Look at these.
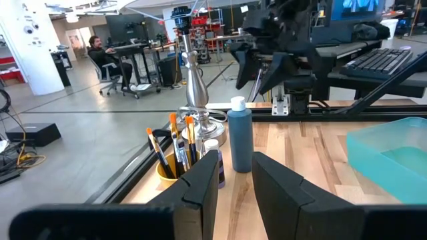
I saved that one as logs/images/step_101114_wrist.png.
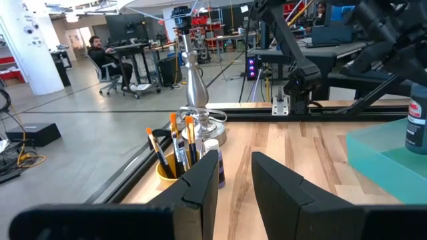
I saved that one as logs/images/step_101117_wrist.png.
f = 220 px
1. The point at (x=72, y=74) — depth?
around 228.7 in
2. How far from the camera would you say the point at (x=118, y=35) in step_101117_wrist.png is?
around 157.5 in
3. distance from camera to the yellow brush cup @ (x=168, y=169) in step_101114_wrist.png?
around 14.0 in
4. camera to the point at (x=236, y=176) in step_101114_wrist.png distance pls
around 18.1 in
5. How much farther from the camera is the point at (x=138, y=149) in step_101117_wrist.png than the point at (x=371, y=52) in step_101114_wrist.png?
54.8 in
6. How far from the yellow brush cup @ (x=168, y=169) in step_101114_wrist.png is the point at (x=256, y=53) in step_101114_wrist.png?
around 11.0 in
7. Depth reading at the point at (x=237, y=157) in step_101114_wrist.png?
around 18.1 in
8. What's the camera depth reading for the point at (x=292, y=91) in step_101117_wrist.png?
around 24.9 in
